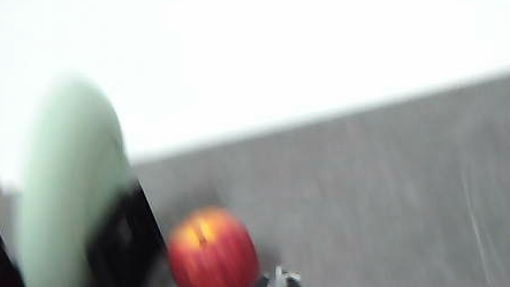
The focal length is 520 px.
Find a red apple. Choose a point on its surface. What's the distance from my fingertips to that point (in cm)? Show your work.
Where the fingertips would meet: at (281, 286), depth ≈ 13.4 cm
Red apple: at (215, 267), depth ≈ 40.6 cm
Forward = object depth - fingertip depth = 40.6 - 13.4 = 27.2 cm
Right of the fingertips ≈ -5.2 cm
Down from the fingertips ≈ 3.8 cm
Total distance = sqrt(forward^2 + right^2 + down^2) = sqrt(27.2^2 + (-5.2)^2 + 3.8^2) = 28.0 cm
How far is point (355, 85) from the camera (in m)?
0.766
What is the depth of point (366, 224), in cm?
49.6
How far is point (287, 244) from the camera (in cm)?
50.0
